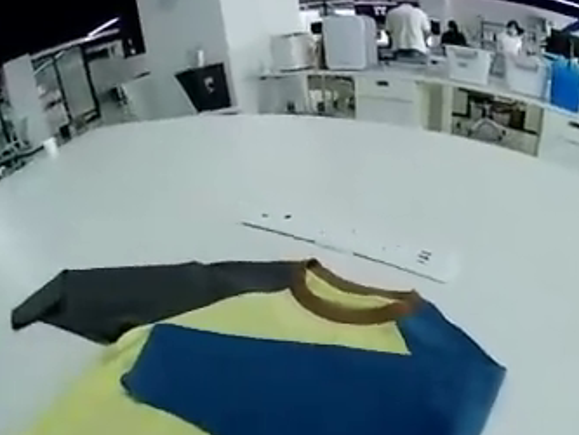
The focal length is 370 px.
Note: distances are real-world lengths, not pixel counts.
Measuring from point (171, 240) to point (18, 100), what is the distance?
6.320 meters

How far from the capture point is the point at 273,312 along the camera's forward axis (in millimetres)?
351

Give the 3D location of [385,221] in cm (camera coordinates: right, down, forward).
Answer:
(13.1, 0.2, 49.7)

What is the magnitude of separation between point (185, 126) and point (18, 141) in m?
5.475

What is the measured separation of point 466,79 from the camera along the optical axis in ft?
6.202

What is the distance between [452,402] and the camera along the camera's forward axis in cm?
23.3

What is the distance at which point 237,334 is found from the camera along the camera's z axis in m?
0.328

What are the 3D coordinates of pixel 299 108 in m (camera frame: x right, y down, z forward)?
(0.089, -0.947, 3.062)

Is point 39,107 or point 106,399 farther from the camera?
point 39,107

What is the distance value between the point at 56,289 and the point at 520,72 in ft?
7.636

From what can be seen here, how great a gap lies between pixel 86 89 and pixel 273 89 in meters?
4.372

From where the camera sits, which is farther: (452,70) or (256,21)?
(256,21)

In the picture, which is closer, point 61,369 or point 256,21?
point 61,369

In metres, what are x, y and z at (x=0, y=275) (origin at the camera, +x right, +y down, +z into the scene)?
(-0.533, 0.064, 0.522)

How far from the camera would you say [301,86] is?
3090mm

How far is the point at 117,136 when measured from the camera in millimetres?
1362

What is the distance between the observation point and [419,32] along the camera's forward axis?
3609mm

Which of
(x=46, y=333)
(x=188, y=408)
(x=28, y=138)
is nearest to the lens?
(x=188, y=408)

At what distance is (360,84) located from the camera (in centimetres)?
220.8

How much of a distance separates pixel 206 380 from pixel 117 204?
51.4 centimetres

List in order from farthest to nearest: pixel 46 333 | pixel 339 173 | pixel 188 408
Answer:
pixel 339 173
pixel 46 333
pixel 188 408

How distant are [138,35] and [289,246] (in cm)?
326.2

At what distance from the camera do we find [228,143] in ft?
3.030
